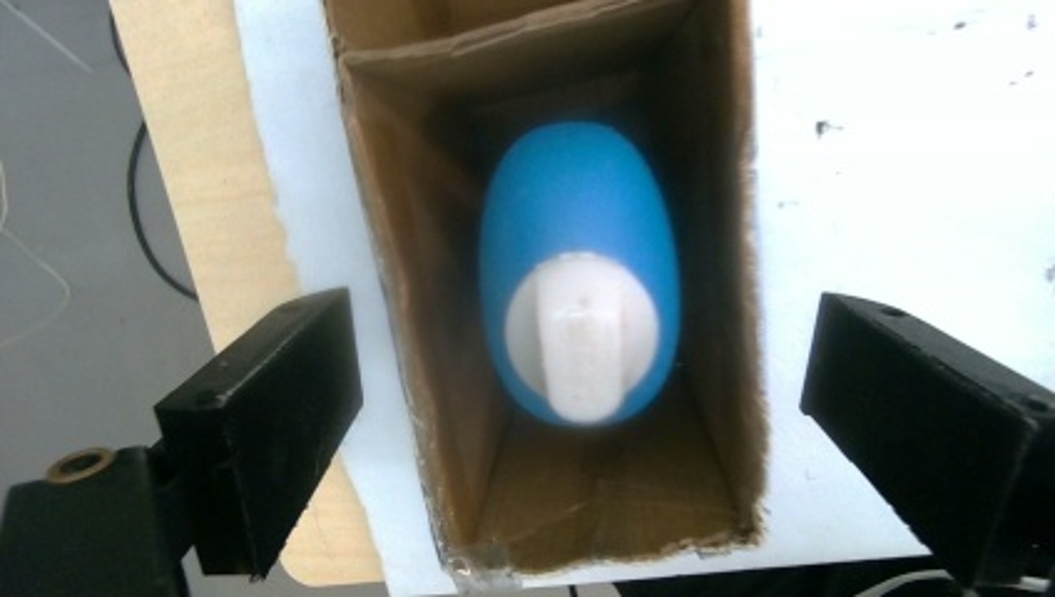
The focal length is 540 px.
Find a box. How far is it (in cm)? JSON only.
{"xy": [551, 498], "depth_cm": 18.6}
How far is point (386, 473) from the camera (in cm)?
33.9
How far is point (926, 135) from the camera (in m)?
0.269
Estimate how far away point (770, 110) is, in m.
0.273
